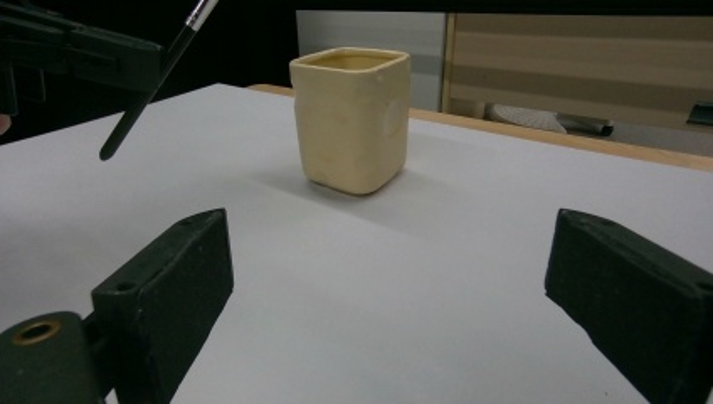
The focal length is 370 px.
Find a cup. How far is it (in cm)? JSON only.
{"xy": [350, 79], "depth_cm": 26.4}
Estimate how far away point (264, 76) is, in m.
1.650
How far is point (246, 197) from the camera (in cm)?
33.2
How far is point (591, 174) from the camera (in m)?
0.342
